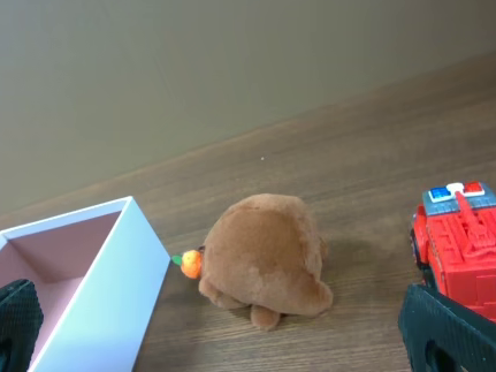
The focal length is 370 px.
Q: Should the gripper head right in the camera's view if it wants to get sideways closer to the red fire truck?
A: Yes
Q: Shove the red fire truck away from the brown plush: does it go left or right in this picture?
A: Right
